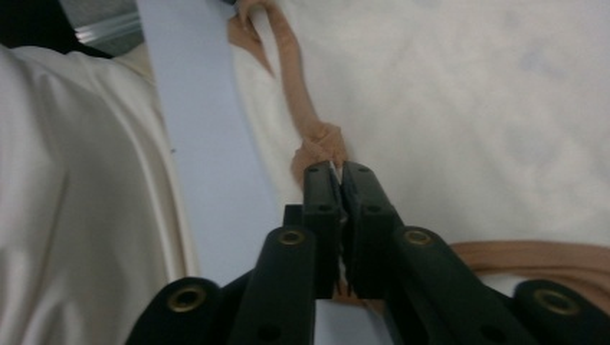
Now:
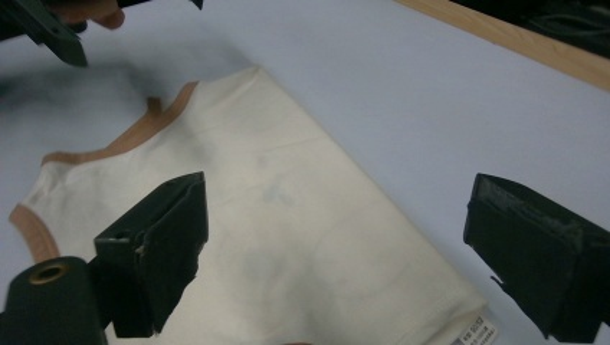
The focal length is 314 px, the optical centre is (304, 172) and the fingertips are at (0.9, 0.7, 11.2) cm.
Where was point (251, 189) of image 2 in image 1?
[500, 51]
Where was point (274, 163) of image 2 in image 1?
[530, 22]
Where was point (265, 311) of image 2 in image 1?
[542, 199]
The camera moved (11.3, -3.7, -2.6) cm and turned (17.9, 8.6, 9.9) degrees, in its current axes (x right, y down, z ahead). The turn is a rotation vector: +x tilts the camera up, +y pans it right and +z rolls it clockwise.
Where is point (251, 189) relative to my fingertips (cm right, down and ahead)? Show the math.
In image 1: (500, 51)
Lens distortion: small
Without the rotation = (500, 51) rotated by (-17.9, -8.6, -9.9) degrees = (416, 136)
Parallax in x = 416 - 251 = 165 px
Pixels from centre = 416 - 304 = 112 px
Depth = (focal length * move right - pixels from centre * move ahead) / parallax = (314 * 11.3 - 112 * (-2.6)) / 165 = (3548.2 - (-291.2)) / 165 = 3839.4 / 165 = 23.3 cm
Right of the camera = (x - centre x) * depth / focal length = (251 - 304) * 23.3 / 314 = -3.9 cm
Down from the camera = (y - centre y) * depth / focal length = (189 - 172) * 23.3 / 314 = 1.3 cm
Offset = (right, down, depth) - fingertips = (-3.9, 1.3, 23.3) - (0.9, 0.7, 11.2) = (-4.8, 0.6, 12.1) cm
Would closing now pinch that exact spot? no
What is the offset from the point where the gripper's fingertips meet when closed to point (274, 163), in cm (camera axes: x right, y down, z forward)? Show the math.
In image 1: (530, 22)
Lens distortion: small
Without the rotation = (530, 22) rotated by (-17.9, -8.6, -9.9) degrees = (432, 111)
Parallax in x = 432 - 274 = 158 px
Pixels from centre = 432 - 304 = 128 px
Depth = (focal length * move right - pixels from centre * move ahead) / parallax = (314 * 11.3 - 128 * (-2.6)) / 158 = (3548.2 - (-332.8)) / 158 = 3881 / 158 = 24.6 cm
Right of the camera = (x - centre x) * depth / focal length = (274 - 304) * 24.6 / 314 = -2.4 cm
Down from the camera = (y - centre y) * depth / focal length = (163 - 172) * 24.6 / 314 = -0.7 cm
Offset = (right, down, depth) - fingertips = (-2.4, -0.7, 24.6) - (0.9, 0.7, 11.2) = (-3.3, -1.4, 13.4) cm
Would closing now pinch that exact spot? no
